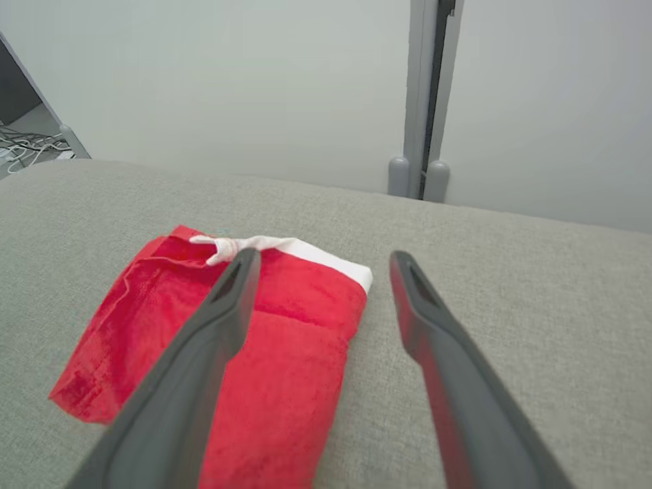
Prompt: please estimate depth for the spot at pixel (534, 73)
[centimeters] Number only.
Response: 44.0

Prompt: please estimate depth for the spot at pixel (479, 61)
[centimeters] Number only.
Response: 45.6

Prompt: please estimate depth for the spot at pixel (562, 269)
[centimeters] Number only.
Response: 26.6

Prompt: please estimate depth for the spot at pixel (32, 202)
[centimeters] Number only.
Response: 43.4

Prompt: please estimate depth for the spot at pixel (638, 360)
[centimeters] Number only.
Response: 20.6

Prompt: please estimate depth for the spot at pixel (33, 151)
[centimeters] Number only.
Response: 141.1

